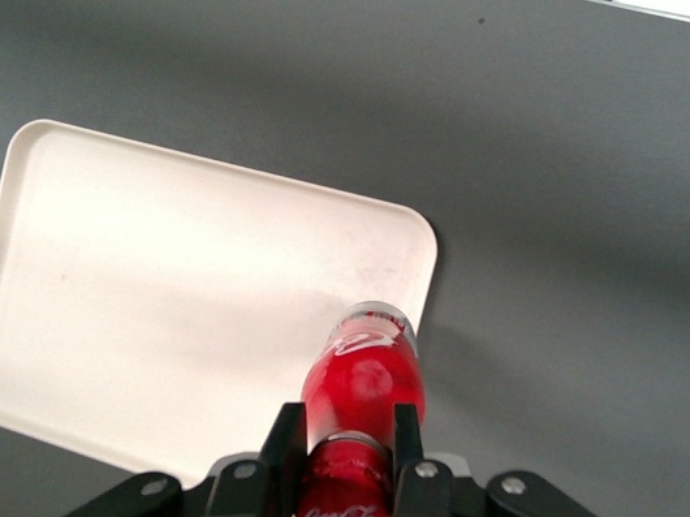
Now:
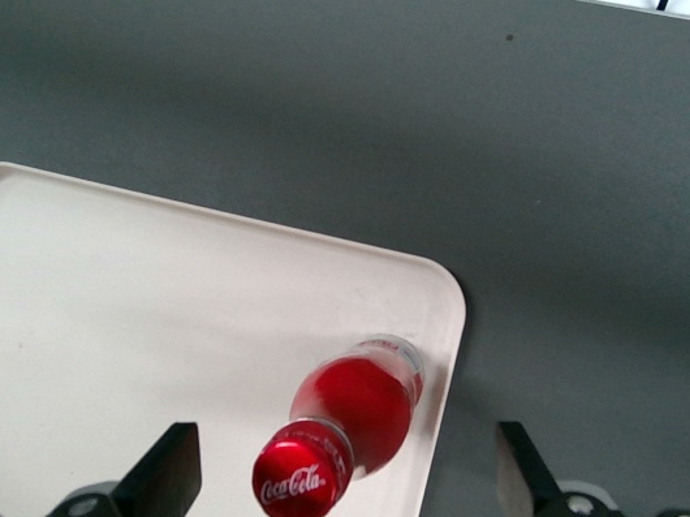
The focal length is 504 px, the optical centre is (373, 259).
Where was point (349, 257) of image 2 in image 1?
[342, 205]
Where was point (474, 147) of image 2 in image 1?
[448, 115]
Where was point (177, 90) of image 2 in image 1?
[196, 59]
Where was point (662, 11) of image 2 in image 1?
[610, 1]
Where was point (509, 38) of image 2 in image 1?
[481, 21]
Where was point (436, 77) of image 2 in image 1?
[418, 53]
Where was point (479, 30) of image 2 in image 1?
[456, 13]
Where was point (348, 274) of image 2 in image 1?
[341, 219]
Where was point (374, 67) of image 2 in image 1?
[366, 43]
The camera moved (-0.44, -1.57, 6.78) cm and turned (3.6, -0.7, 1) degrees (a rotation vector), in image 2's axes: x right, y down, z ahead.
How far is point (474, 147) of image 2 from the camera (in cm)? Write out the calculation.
Match in image 1: (448, 115)
Lens distortion: small
Corrected for the turn = (448, 115) rotated by (-3.6, 0.7, -1) degrees = (451, 147)
Disparity in x = 451 − 474 = -23 px
Pixels from centre = 451 − 373 = 78 px
Depth = (focal length × move right − pixels from centre × move ahead) ÷ disparity = (504 × (-0.44) − 78 × 6.78) ÷ (-23) = (-221.76 − 528.84) ÷ (-23) = -750.6 ÷ (-23) = 32.6 cm
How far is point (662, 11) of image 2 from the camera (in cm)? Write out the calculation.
Match in image 1: (610, 1)
Lens distortion: small
Corrected for the turn = (610, 1) rotated by (-3.6, 0.7, -1) degrees = (606, 34)
Disparity in x = 606 − 662 = -56 px
Pixels from centre = 606 − 373 = 233 px
Depth = (focal length × move right − pixels from centre × move ahead) ÷ disparity = (504 × (-0.44) − 233 × 6.78) ÷ (-56) = (-221.76 − 1579.74) ÷ (-56) = -1801.5 ÷ (-56) = 32.2 cm
